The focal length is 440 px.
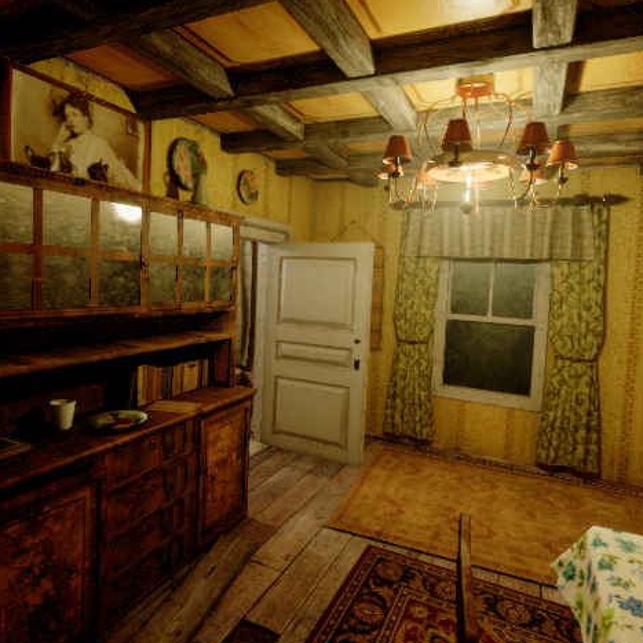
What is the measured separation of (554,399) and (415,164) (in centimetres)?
251

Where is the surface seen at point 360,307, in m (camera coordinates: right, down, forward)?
(0.36, -0.14, 4.07)

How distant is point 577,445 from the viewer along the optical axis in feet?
13.3

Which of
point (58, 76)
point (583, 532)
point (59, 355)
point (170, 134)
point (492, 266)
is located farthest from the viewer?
point (492, 266)

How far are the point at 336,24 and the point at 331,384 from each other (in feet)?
10.3

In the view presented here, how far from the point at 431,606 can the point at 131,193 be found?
276cm

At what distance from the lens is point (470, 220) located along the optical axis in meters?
4.25

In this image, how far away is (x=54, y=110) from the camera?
7.68 ft

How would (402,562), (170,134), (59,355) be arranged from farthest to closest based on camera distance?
(170,134) → (402,562) → (59,355)

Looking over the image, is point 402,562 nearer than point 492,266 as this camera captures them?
Yes

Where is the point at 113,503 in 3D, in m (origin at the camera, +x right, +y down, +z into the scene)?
(-1.02, 0.88, 2.22)

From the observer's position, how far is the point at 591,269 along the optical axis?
3848 mm

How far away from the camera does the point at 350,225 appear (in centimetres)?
497

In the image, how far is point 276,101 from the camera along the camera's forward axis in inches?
98.5

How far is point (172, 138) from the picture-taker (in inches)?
123

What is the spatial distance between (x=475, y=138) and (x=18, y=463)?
3.50 m

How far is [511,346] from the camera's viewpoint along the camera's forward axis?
442 cm

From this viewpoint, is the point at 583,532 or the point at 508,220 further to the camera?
the point at 508,220

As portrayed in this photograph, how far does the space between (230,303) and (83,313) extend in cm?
116

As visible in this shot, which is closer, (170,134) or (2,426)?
(2,426)

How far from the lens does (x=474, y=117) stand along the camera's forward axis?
2.71m

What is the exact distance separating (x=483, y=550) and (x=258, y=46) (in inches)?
132

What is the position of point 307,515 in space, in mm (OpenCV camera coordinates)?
(-100, 1450, 3392)
